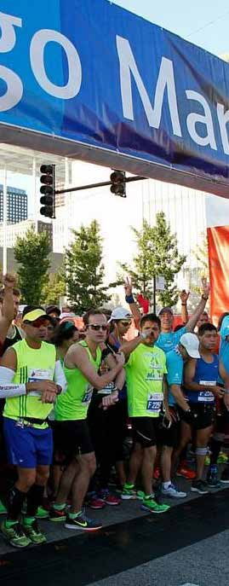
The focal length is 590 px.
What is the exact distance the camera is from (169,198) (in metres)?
53.4

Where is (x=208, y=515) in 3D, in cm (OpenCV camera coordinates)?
(83, 196, 523)

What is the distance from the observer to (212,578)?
12.6 ft

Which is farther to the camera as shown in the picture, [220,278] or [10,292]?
[220,278]

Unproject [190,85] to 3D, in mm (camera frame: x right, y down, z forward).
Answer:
(831, -2268, 6500)

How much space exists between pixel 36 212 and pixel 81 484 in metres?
61.1

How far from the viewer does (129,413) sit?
5582mm

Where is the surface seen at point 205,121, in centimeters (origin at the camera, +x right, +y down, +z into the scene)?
(102, -191, 662)

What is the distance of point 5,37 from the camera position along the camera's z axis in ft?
15.6

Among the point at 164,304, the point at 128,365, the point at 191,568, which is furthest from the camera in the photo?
the point at 164,304

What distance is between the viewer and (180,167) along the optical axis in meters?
6.23

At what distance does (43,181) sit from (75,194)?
163ft

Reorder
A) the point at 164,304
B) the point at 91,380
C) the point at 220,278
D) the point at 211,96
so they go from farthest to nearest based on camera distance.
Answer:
the point at 164,304, the point at 220,278, the point at 211,96, the point at 91,380

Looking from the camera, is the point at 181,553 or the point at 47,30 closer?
the point at 181,553

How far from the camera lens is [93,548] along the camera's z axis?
439 centimetres

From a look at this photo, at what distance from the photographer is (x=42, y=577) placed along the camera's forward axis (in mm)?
3826

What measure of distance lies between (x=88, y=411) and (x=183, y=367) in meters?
1.15

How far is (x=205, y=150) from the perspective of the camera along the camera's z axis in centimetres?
657

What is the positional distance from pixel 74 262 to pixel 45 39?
122ft

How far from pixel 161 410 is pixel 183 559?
191 centimetres

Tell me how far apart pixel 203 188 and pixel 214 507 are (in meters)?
3.52

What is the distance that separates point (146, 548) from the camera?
4.36 metres

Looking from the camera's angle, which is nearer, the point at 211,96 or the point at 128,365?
the point at 128,365
